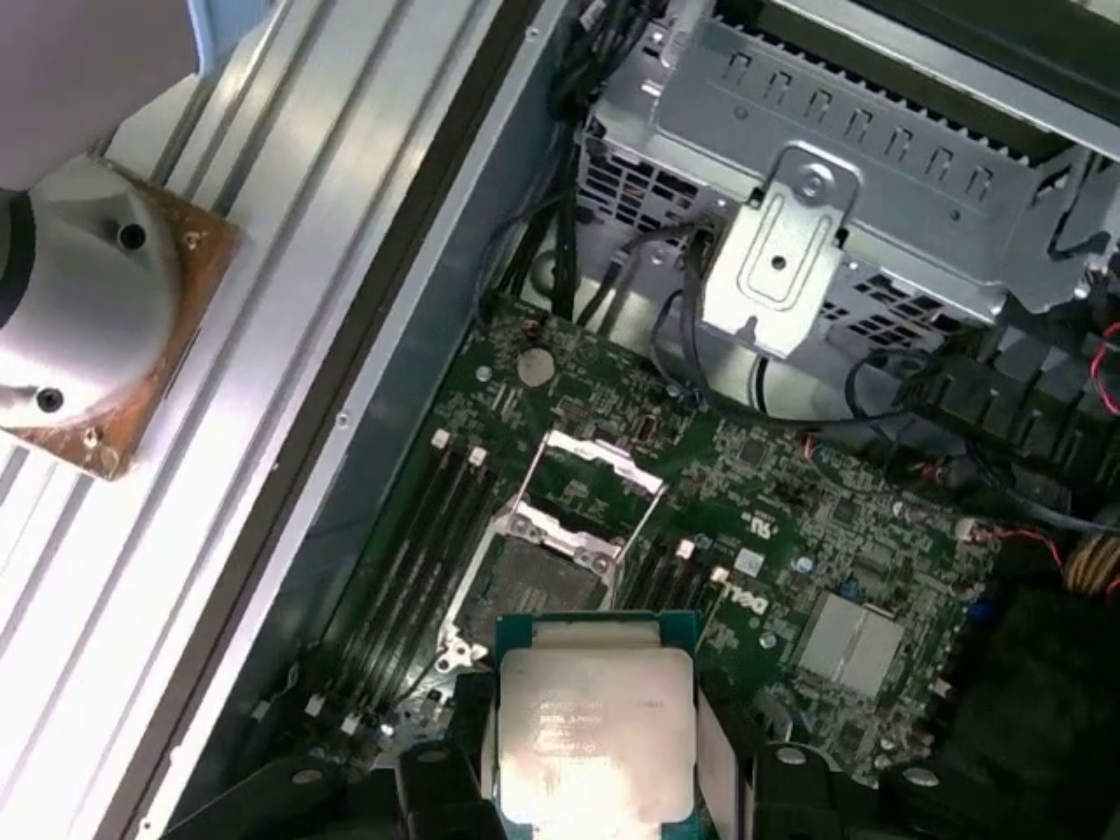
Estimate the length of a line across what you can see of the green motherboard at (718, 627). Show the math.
Actual span ≈ 30.3 cm
Opposite edges: (396, 483), (921, 718)
Apparent span = sqrt((921 - 396)^2 + (718 - 483)^2) = 575 px
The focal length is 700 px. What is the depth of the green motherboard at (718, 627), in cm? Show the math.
Depth = focal length * actual span / apparent span = 700 * 30.3 / 575 = 36.9 cm
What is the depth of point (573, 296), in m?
0.38
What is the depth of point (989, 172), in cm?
29.1
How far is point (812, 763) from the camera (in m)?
0.11
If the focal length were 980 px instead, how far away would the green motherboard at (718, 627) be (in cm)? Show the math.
Depth = focal length * actual span / apparent span = 980 * 30.3 / 575 = 51.6 cm
